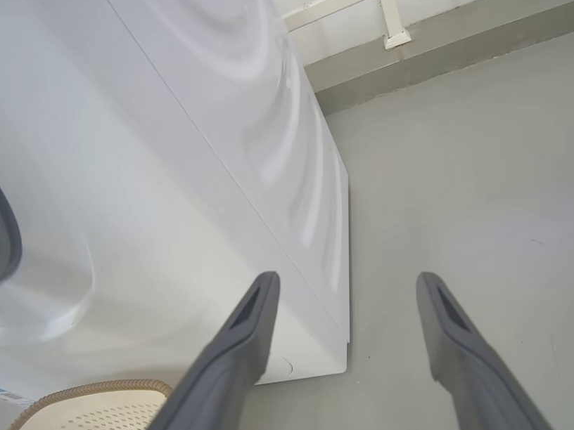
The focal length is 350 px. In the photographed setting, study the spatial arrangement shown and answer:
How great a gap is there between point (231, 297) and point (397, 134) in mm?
549

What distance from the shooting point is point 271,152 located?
348 millimetres

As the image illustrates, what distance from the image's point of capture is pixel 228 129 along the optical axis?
28.0 cm

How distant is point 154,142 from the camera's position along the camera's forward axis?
0.669ft

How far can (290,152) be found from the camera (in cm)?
39.8

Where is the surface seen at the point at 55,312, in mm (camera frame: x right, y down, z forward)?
(-223, 95, 363)

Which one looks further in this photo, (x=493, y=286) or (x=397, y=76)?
(x=397, y=76)

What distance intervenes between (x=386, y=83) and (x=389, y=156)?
24.6 centimetres

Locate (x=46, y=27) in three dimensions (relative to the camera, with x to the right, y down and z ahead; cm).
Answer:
(-10.5, -8.2, 16.4)

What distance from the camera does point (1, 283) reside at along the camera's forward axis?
34.6 centimetres

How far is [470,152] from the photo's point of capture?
0.570 m

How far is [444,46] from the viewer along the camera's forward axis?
29.28 inches

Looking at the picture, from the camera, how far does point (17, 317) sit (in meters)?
0.384

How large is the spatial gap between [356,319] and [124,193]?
1.103 ft

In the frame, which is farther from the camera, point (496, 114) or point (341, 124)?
point (341, 124)

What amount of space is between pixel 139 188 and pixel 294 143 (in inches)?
8.86

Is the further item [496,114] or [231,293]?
[496,114]
